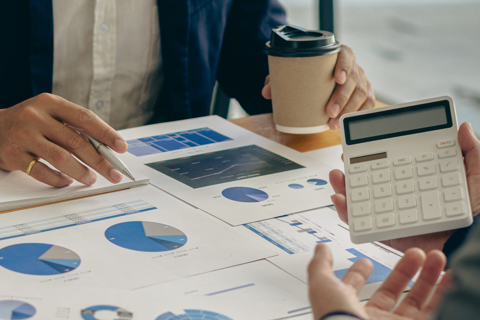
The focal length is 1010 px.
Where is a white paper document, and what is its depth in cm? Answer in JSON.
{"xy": [88, 241], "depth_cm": 96.5}
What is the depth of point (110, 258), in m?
0.934
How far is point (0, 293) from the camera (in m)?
0.872
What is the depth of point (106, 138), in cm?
107.9
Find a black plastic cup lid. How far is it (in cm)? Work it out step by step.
Location: (301, 42)
Opposite edges: (266, 42), (340, 43)
Size in pixels = sqrt((340 - 266)^2 + (43 - 42)^2) = 74 px
True size ≈ 8.6 cm
Depth = focal length * true size / size in pixels = 1010 * 8.6 / 74 = 117.4 cm
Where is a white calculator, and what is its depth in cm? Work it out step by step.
Location: (403, 170)
Opposite edges: (400, 236), (408, 103)
Size in pixels = sqrt((408 - 400)^2 + (236 - 103)^2) = 133 px
True size ≈ 13.2 cm
Depth = focal length * true size / size in pixels = 1010 * 13.2 / 133 = 100.2 cm
